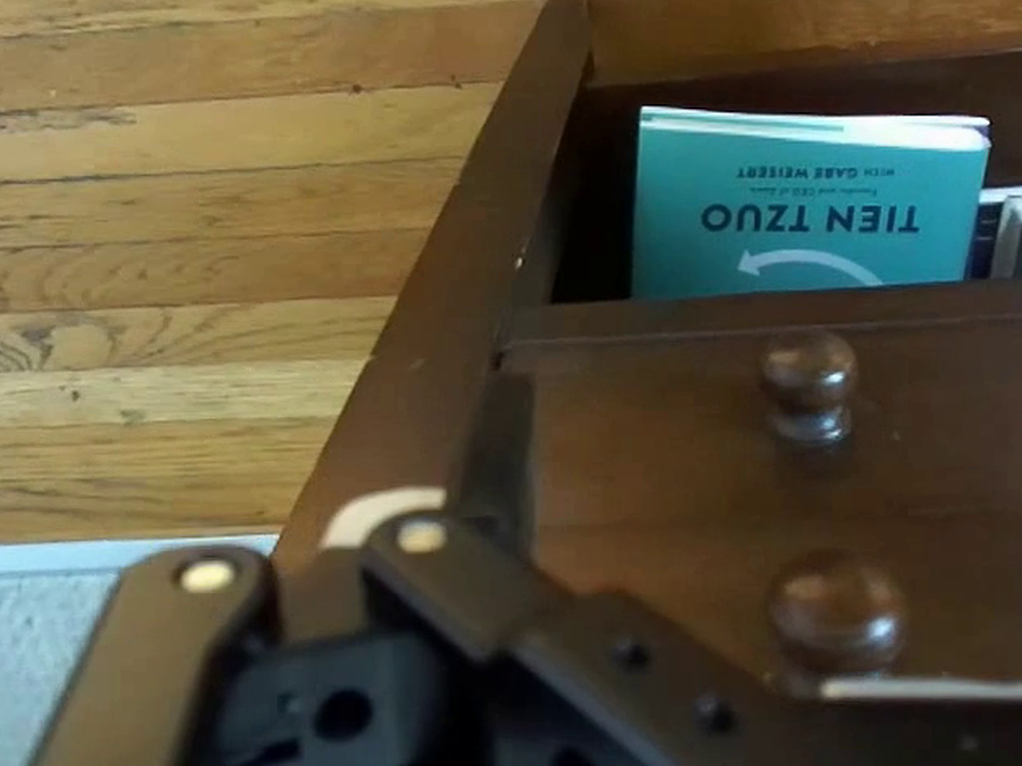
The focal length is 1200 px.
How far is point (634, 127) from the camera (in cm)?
61.0
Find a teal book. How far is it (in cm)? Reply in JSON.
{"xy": [812, 202], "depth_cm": 56.8}
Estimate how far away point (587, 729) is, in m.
0.086
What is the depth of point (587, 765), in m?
0.093
